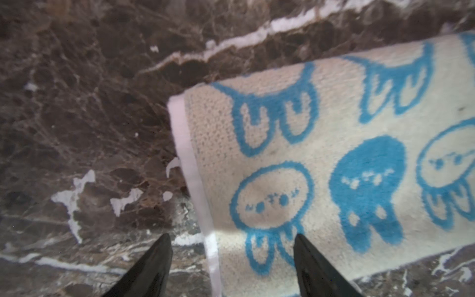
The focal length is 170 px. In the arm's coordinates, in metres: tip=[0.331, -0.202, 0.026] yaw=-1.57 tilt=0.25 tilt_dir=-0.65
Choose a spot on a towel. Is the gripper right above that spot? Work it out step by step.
Towel: at (329, 149)
Where the gripper would land: (228, 236)
Offset right in the picture ≈ 0.055 m
Offset up in the picture ≈ 0.050 m
Picture right, in the arm's axes = (cos(yaw), sin(yaw)) = (cos(-1.57), sin(-1.57)) = (0.001, -1.000)
Picture up, in the arm's axes = (-sin(yaw), cos(yaw)) = (1.000, 0.001)
Move = offset right × picture right + offset up × picture up = 0.055 × (0.001, -1.000) + 0.050 × (1.000, 0.001) = (0.050, -0.055) m
Goal = tip + move = (0.331, -0.202) + (0.050, -0.055) = (0.381, -0.257) m
Length of the move = √(0.050² + (-0.055)²) = 0.074 m
Lined up (within 0.02 m)? 0.074 ≥ 0.02, so no
